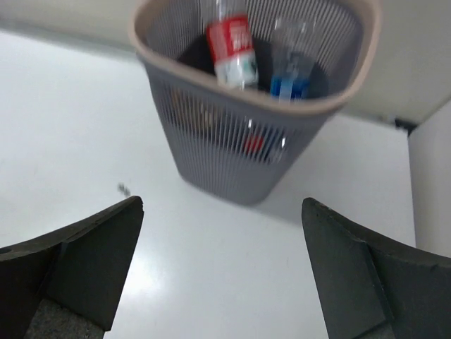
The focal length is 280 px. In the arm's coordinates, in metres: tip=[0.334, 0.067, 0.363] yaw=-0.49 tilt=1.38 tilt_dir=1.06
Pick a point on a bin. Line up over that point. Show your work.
Bin: at (232, 162)
Spot straight below the gripper: (213, 282)
Offset right in the picture ≈ 0.019 m
Offset up in the picture ≈ 0.124 m
Picture right, in the arm's axes = (cos(yaw), sin(yaw)) = (cos(-0.49), sin(-0.49)) = (0.882, -0.471)
Picture up, in the arm's axes = (-sin(yaw), cos(yaw)) = (0.471, 0.882)
Move = offset right × picture right + offset up × picture up = 0.019 × (0.882, -0.471) + 0.124 × (0.471, 0.882) = (0.075, 0.100) m
Target = tip + move = (0.334, 0.067) + (0.075, 0.100) = (0.409, 0.167) m
Length of the move = √(0.075² + 0.100²) = 0.125 m
Lined up to begin with (within 0.02 m)? 0.125 ≥ 0.02, so no
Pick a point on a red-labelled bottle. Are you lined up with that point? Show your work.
Red-labelled bottle: at (232, 49)
Spot straight below the gripper: (213, 282)
Offset right in the picture ≈ 0.014 m
Offset up in the picture ≈ 0.263 m
Picture right, in the arm's axes = (cos(yaw), sin(yaw)) = (cos(-0.49), sin(-0.49)) = (0.882, -0.471)
Picture up, in the arm's axes = (-sin(yaw), cos(yaw)) = (0.471, 0.882)
Move = offset right × picture right + offset up × picture up = 0.014 × (0.882, -0.471) + 0.263 × (0.471, 0.882) = (0.136, 0.225) m
Target = tip + move = (0.334, 0.067) + (0.136, 0.225) = (0.470, 0.292) m
Length of the move = √(0.136² + 0.225²) = 0.263 m
Lined up (within 0.02 m)? 0.263 ≥ 0.02, so no
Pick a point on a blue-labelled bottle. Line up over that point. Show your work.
Blue-labelled bottle: at (289, 78)
Spot straight below the gripper: (213, 282)
Offset right in the picture ≈ 0.098 m
Offset up in the picture ≈ 0.255 m
Picture right, in the arm's axes = (cos(yaw), sin(yaw)) = (cos(-0.49), sin(-0.49)) = (0.882, -0.471)
Picture up, in the arm's axes = (-sin(yaw), cos(yaw)) = (0.471, 0.882)
Move = offset right × picture right + offset up × picture up = 0.098 × (0.882, -0.471) + 0.255 × (0.471, 0.882) = (0.207, 0.179) m
Target = tip + move = (0.334, 0.067) + (0.207, 0.179) = (0.541, 0.246) m
Length of the move = √(0.207² + 0.179²) = 0.274 m
Lined up to begin with (within 0.02 m)? 0.274 ≥ 0.02, so no
